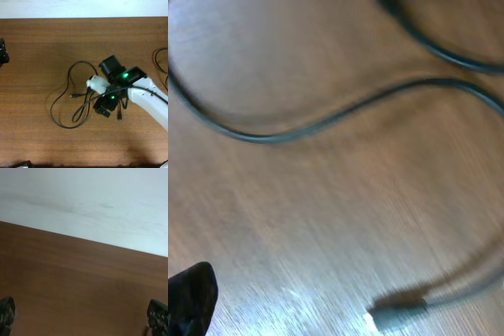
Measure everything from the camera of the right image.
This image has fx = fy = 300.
### Horizontal alignment with the plug near column 398, row 317 requires moving which way, left or right?
right

### In its own camera frame, must the tool tip rise or drop to point straight at the plug near column 398, row 317?
down

### The plug near column 398, row 317 — how far ahead of the fingertips along the approach axis?
8.2 centimetres

